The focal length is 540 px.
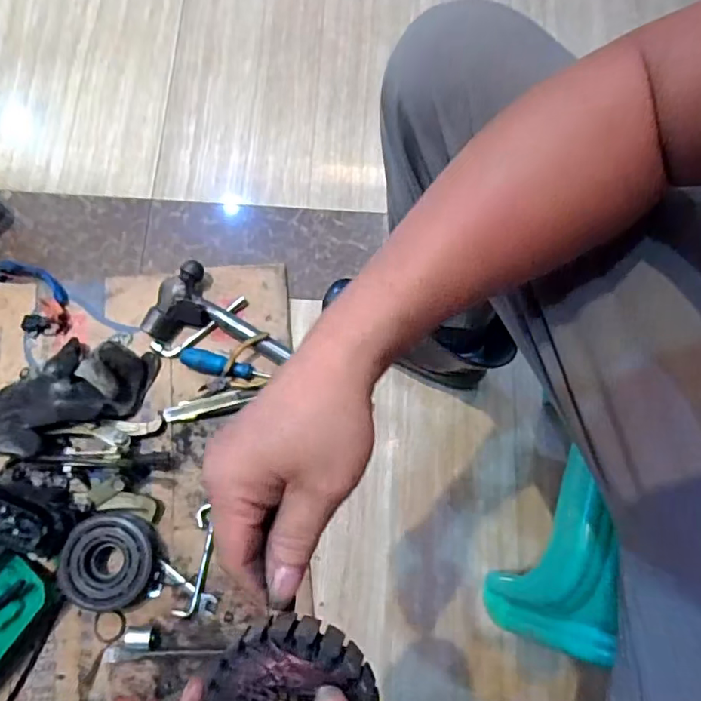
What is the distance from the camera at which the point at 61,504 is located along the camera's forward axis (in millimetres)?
666

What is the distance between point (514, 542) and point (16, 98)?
3.256 ft

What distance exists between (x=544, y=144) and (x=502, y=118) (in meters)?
0.030

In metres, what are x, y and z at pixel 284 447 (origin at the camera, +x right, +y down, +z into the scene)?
(-0.030, 0.044, 0.245)

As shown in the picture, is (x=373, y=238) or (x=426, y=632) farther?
(x=373, y=238)

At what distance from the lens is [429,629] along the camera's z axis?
0.707m

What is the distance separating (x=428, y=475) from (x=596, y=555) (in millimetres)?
276

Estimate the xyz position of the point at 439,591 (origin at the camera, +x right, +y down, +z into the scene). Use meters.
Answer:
(0.119, 0.320, 0.719)

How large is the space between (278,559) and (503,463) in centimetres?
56.9

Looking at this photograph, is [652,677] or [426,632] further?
[426,632]

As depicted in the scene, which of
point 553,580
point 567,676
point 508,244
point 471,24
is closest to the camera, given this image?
point 508,244

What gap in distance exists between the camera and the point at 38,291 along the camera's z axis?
2.608 feet

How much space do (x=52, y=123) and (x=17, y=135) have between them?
0.054 m

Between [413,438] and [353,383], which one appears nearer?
[353,383]

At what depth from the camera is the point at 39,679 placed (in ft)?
2.195

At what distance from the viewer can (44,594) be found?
0.661 metres

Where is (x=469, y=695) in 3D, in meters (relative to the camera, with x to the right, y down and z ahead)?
(0.151, 0.435, 0.681)

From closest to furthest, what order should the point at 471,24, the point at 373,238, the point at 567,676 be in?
the point at 471,24, the point at 567,676, the point at 373,238

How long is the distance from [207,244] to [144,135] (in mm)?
219

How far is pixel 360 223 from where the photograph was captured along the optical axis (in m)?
0.855

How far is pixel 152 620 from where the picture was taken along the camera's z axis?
2.250 ft

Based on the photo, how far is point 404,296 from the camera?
0.873 ft

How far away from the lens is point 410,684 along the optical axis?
681 millimetres
